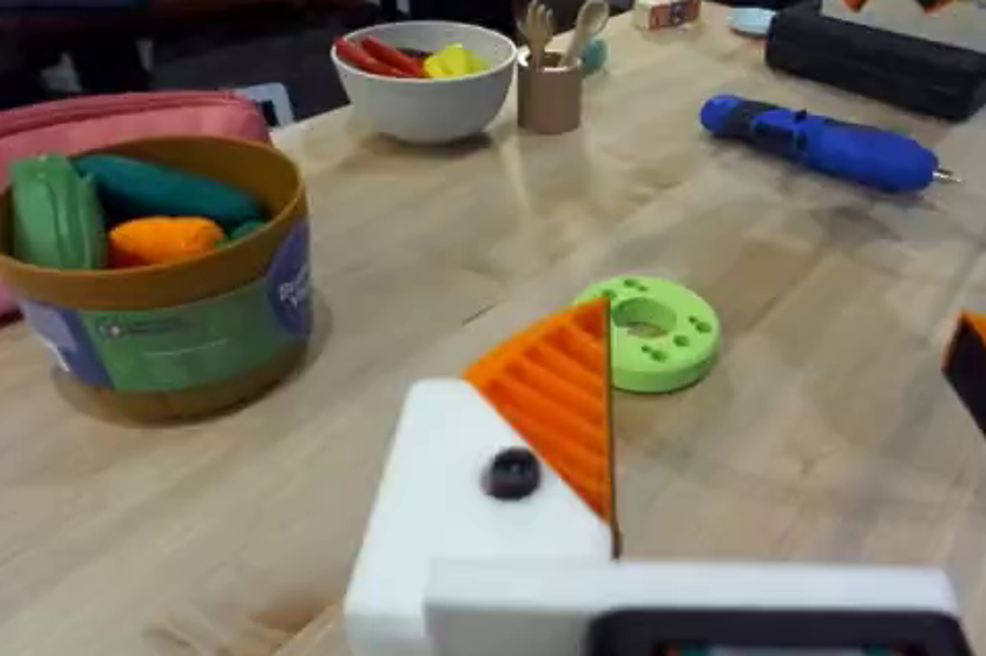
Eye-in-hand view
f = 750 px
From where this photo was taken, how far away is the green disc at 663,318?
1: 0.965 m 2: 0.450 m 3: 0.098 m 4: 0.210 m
2

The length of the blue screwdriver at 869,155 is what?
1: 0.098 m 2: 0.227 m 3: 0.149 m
2

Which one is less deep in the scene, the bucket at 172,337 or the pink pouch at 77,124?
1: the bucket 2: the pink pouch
1

